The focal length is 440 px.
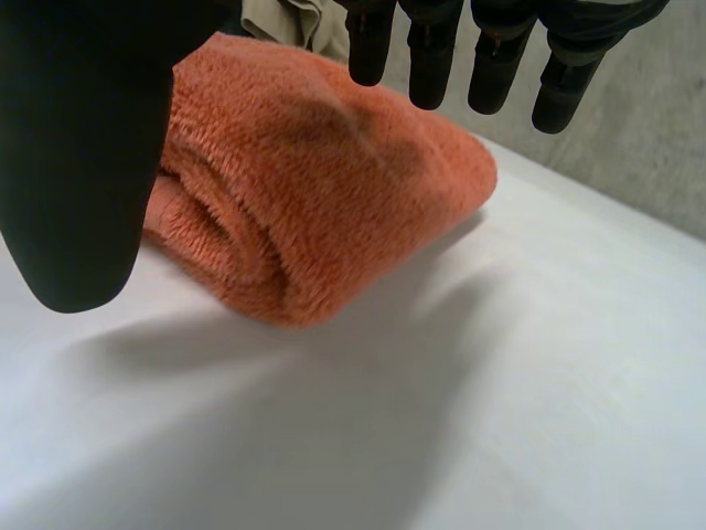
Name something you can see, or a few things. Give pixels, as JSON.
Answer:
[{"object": "towel", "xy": [321, 188]}]

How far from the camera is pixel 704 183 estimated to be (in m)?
0.506

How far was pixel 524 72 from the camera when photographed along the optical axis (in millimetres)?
599
